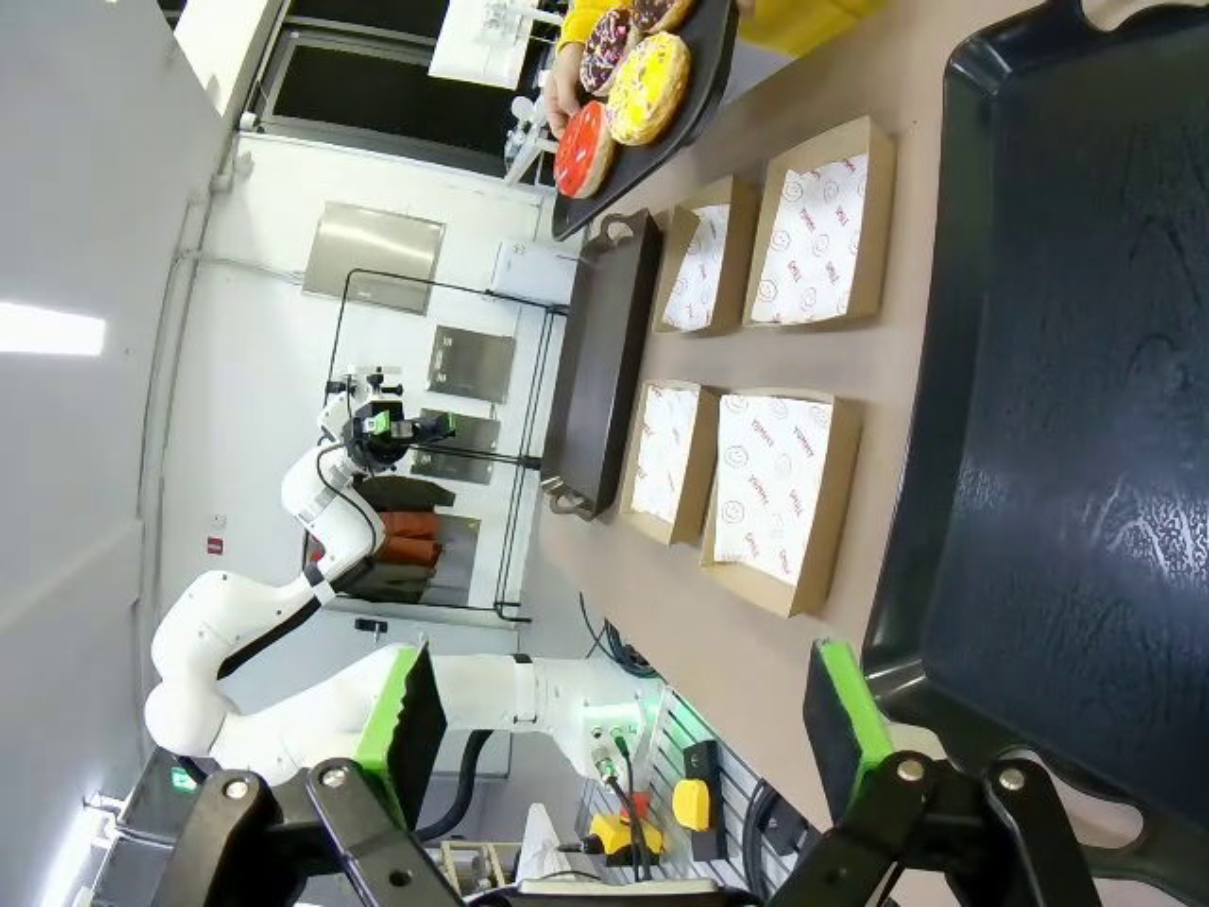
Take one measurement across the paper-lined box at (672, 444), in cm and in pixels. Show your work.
True size ≈ 15.1 cm
Opposite edges: (657, 540), (683, 381)
Apparent size = sqrt((683 - 657)^2 + (540 - 381)^2) = 161 px
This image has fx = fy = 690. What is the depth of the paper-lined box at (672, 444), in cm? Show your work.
Depth = focal length * true size / apparent size = 690 * 15.1 / 161 = 64.7 cm
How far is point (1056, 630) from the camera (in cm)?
25.8
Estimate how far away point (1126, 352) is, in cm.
23.8
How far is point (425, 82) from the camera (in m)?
3.816
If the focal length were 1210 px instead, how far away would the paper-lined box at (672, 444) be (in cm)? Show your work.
Depth = focal length * true size / apparent size = 1210 * 15.1 / 161 = 113.5 cm
